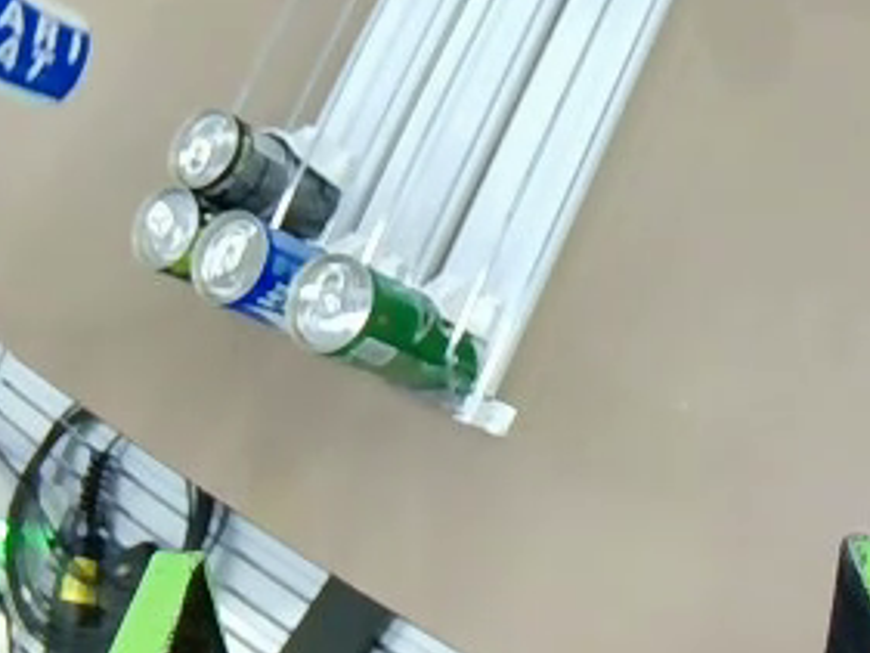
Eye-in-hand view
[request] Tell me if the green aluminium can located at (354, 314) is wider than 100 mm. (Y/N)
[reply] N.
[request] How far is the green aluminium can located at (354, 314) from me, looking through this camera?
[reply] 0.547 m.
